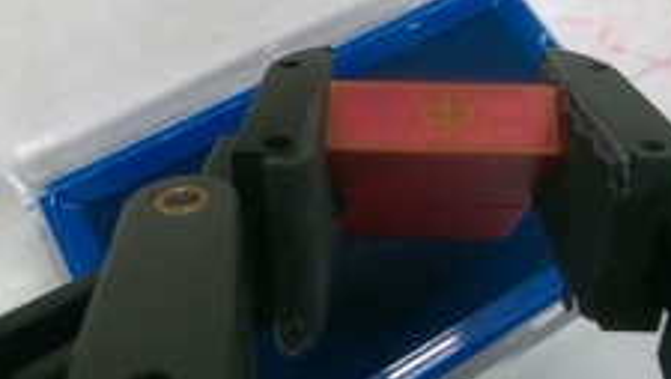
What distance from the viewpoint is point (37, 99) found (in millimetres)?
183

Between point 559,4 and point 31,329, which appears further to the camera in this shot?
point 559,4

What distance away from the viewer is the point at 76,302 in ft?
0.259

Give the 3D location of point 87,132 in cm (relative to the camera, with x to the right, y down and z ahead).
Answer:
(-6.6, -1.5, 17.9)

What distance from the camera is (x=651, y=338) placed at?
15.6cm

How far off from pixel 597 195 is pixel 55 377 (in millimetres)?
68

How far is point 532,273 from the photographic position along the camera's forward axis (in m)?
0.148

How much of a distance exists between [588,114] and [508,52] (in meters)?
0.086

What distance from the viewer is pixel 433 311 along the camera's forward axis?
0.146 m

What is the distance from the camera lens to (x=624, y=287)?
8.5cm

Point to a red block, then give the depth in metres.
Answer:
(436, 156), 0.097 metres

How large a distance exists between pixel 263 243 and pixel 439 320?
0.072m

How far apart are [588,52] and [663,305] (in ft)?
0.398

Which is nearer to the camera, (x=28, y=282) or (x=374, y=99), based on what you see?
(x=374, y=99)

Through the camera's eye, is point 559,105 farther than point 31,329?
Yes

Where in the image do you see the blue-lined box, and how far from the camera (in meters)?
(416, 299), 0.147 meters

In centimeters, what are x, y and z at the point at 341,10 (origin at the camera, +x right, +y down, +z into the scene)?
(0.2, -5.3, 19.1)

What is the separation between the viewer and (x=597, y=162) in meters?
0.085

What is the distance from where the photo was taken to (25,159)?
0.177 meters
